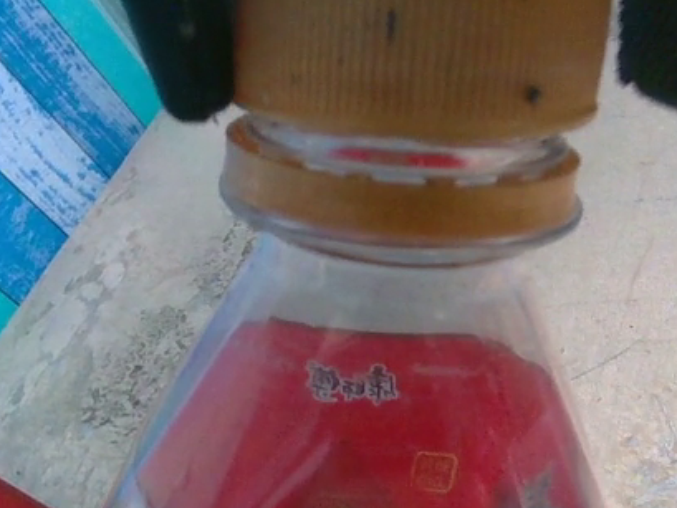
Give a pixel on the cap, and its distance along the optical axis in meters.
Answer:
(421,37), 0.050 meters

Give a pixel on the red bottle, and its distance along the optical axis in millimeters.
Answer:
[346,467], 56 millimeters

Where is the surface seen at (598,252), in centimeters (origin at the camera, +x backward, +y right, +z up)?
(-28.9, 11.4, 0.0)

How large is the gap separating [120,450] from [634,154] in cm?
31.6

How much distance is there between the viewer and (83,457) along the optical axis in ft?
1.216

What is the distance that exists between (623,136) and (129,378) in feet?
1.048

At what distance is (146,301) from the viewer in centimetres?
47.1

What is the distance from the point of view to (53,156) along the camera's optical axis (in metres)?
0.679

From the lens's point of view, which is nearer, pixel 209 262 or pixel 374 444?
pixel 374 444

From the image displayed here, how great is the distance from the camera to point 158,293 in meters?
0.469

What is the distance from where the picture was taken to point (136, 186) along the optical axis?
65.6 cm

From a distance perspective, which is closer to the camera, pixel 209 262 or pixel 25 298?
pixel 209 262

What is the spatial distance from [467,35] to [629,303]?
9.43 inches

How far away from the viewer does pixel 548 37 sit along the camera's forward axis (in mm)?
52

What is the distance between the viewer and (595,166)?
332mm

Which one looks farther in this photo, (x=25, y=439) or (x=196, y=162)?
(x=196, y=162)

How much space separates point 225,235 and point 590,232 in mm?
268

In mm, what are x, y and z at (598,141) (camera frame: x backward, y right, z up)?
(-344, 135, 58)

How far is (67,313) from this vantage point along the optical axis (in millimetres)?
524
